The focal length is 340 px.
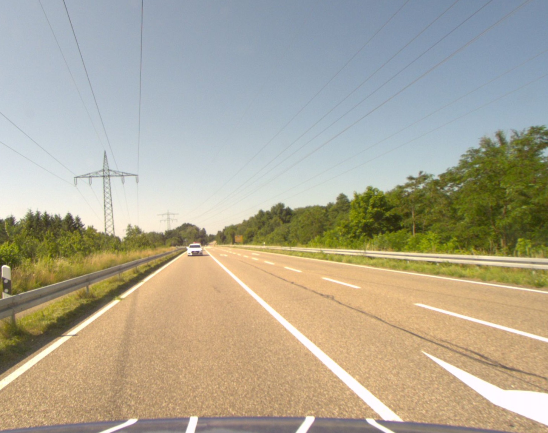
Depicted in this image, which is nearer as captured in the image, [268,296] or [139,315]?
[139,315]

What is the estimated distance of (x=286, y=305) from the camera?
28.8 ft

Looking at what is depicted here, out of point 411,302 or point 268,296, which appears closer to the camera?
point 411,302

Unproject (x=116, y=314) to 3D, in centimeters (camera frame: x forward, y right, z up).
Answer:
(744, -379, -233)

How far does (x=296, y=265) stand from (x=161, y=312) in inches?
585

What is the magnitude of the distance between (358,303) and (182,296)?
16.1 feet

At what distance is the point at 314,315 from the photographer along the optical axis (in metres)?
7.68

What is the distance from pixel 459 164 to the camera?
1136 inches

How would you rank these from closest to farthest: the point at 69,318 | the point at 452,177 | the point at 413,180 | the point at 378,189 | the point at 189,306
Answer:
the point at 69,318, the point at 189,306, the point at 452,177, the point at 413,180, the point at 378,189

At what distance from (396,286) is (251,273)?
7079 millimetres

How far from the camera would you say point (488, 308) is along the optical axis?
8.67 metres

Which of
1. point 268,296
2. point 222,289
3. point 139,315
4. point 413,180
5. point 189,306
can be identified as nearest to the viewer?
point 139,315

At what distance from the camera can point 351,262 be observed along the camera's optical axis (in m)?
22.1

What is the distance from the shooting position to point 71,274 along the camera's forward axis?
15.3 metres

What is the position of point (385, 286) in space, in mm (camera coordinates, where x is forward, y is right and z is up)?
(12358, 3417, -2350)

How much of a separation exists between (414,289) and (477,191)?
18.9 meters

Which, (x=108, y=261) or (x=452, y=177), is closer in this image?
(x=108, y=261)

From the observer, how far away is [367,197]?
3595cm

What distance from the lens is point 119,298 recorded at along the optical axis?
31.9 feet

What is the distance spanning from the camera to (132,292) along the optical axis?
430 inches

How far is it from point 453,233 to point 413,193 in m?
6.85

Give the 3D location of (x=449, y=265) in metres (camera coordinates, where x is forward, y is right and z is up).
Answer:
(15.37, 6.51, -2.00)

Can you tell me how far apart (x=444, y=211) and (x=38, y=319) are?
34.0 m
